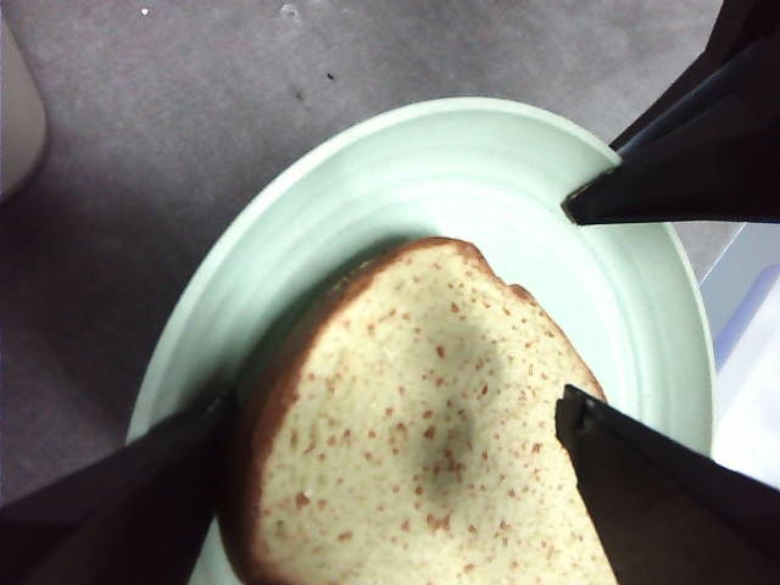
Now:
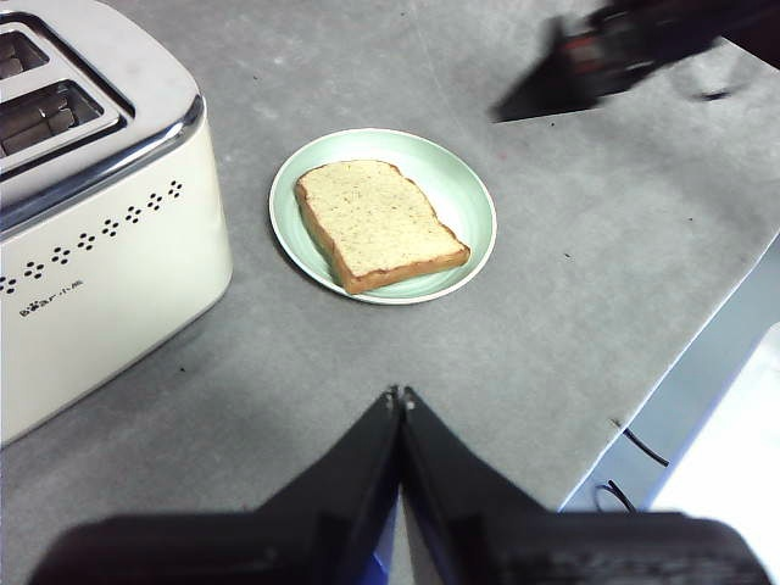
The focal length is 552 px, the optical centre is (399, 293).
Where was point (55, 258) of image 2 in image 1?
out of view
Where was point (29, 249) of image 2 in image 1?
out of view
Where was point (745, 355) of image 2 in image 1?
[761, 303]
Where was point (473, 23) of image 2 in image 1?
out of view
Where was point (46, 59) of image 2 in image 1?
out of view
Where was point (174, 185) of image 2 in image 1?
out of view
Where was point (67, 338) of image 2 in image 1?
out of view
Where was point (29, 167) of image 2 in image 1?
out of view
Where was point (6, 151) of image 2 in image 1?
out of view
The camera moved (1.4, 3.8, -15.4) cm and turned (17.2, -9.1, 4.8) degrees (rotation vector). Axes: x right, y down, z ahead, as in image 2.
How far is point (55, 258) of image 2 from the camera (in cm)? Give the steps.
Same point in image 1: out of view, so can't triangulate
Depth: about 27.2 cm
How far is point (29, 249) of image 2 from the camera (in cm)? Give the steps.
Same point in image 1: out of view, so can't triangulate
Depth: about 25.7 cm
